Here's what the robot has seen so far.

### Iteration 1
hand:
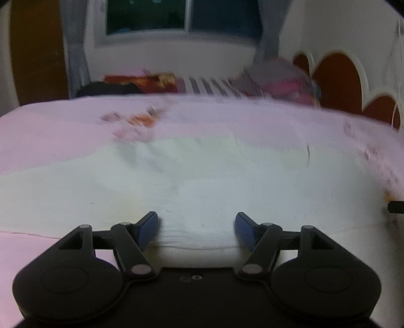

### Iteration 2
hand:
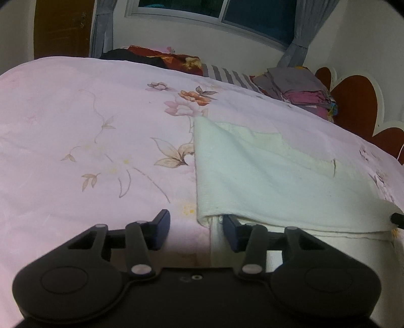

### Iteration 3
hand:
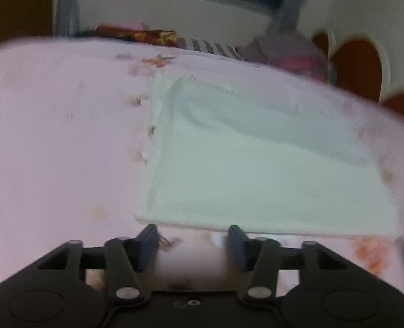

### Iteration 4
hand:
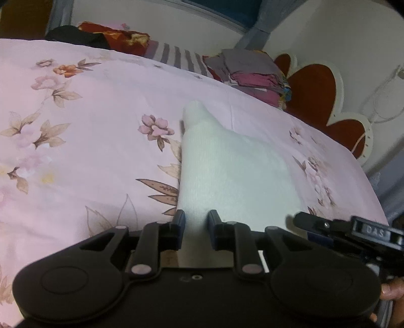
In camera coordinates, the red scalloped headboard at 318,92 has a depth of 114cm.
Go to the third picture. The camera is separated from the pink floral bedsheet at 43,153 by 20cm.
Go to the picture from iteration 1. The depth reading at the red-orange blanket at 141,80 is 118cm.
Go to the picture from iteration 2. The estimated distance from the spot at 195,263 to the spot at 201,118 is 20cm.
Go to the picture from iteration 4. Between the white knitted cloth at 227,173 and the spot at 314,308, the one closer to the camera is the spot at 314,308.
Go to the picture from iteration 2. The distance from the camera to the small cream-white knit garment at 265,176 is 22cm.
